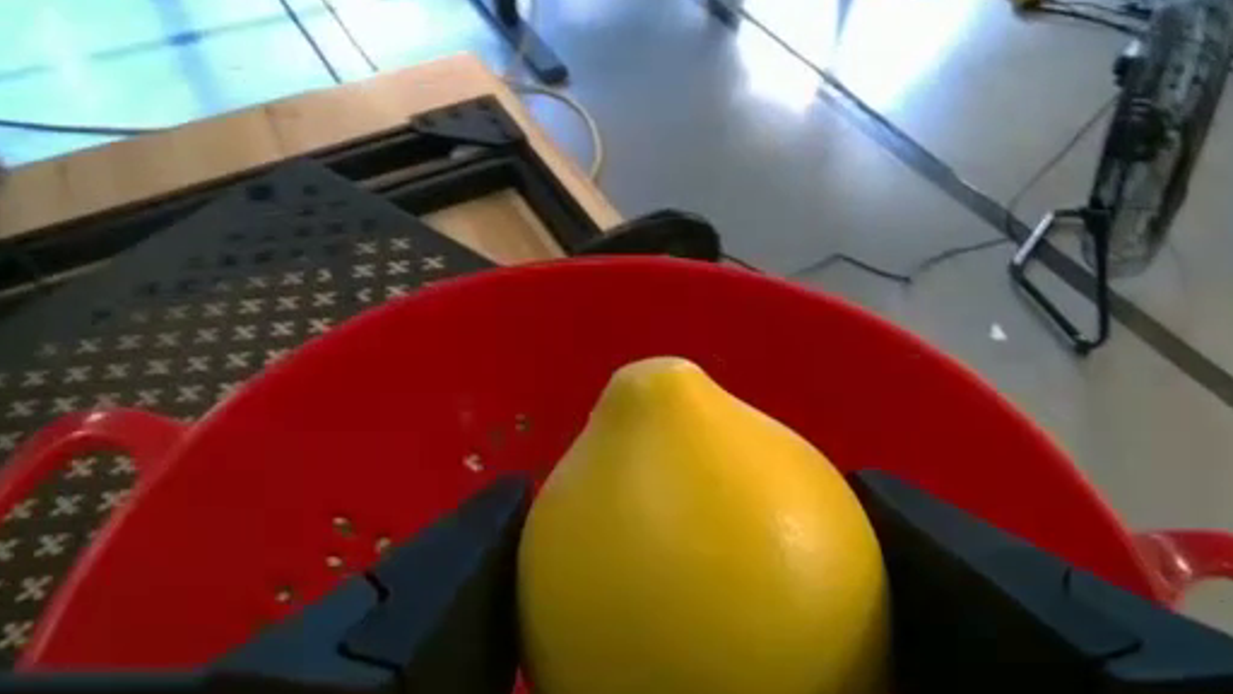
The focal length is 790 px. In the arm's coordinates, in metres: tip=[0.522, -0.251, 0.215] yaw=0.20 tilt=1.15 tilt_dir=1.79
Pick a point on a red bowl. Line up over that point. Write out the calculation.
Red bowl: pixel (302, 497)
Going straight down, the gripper lands at: (704, 499)
Error right in the image ≈ -0.070 m
Error up in the image ≈ 0.017 m
Image right, in the arm's axes = (cos(yaw), sin(yaw)) = (cos(0.20), sin(0.20)) = (0.980, 0.199)
Image up, in the arm's axes = (-sin(yaw), cos(yaw)) = (-0.199, 0.980)
Move = error right × image right + error up × image up = -0.070 × (0.980, 0.199) + 0.017 × (-0.199, 0.980) = (-0.072, 0.003) m
Target = tip + move = (0.522, -0.251) + (-0.072, 0.003) = (0.450, -0.248) m
Length of the move = √((-0.072)² + 0.003²) = 0.072 m
Already lined up (within 0.02 m)? 0.072 ≥ 0.02, so no
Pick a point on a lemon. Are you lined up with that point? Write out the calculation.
Lemon: pixel (701, 562)
Going straight down, the gripper lands at: (704, 499)
Error right in the image ≈ -0.003 m
Error up in the image ≈ -0.023 m
Image right, in the arm's axes = (cos(yaw), sin(yaw)) = (cos(0.20), sin(0.20)) = (0.980, 0.199)
Image up, in the arm's axes = (-sin(yaw), cos(yaw)) = (-0.199, 0.980)
Move = error right × image right + error up × image up = -0.003 × (0.980, 0.199) + (-0.023) × (-0.199, 0.980) = (0.002, -0.023) m
Target = tip + move = (0.522, -0.251) + (0.002, -0.023) = (0.524, -0.274) m
Length of the move = √(0.002² + (-0.023)²) = 0.023 m
Lined up (within 0.02 m)? 0.023 ≥ 0.02, so no
